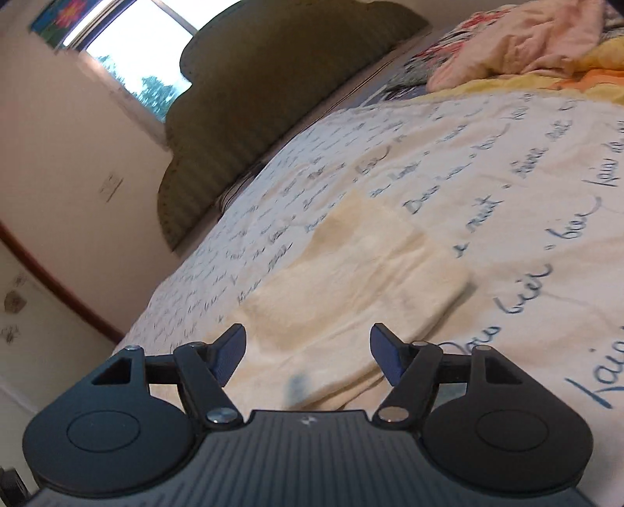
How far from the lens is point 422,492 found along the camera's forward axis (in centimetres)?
3.5

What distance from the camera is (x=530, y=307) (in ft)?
0.361

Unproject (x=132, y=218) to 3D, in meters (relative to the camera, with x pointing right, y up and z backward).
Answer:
(-0.978, 0.242, -1.391)

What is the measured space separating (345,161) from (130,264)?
1.553 meters

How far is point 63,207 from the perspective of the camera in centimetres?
122.0

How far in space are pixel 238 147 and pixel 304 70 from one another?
21.70 inches

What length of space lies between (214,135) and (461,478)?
1535 millimetres

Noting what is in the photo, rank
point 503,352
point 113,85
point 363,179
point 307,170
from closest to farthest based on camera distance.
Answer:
point 503,352
point 363,179
point 307,170
point 113,85

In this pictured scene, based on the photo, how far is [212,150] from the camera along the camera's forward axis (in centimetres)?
134.7

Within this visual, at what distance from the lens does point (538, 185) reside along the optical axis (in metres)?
0.145

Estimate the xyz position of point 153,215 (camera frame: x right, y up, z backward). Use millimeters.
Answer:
(-855, 259, -1422)

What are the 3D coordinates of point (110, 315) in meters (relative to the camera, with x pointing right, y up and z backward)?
(-1.277, -0.340, -1.540)

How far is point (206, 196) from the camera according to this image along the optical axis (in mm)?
1429

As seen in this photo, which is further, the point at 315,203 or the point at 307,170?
the point at 307,170

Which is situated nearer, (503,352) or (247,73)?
(503,352)

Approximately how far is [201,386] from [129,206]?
5.396 feet

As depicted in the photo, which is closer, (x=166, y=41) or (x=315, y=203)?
(x=315, y=203)

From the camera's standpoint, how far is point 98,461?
0.034 m

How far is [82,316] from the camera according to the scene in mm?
1428

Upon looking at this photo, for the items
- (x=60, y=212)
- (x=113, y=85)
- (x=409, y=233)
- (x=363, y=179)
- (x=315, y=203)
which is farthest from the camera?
(x=60, y=212)

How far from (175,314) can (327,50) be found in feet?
4.961

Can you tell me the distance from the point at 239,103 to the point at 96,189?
916mm

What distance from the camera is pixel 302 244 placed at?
308 millimetres
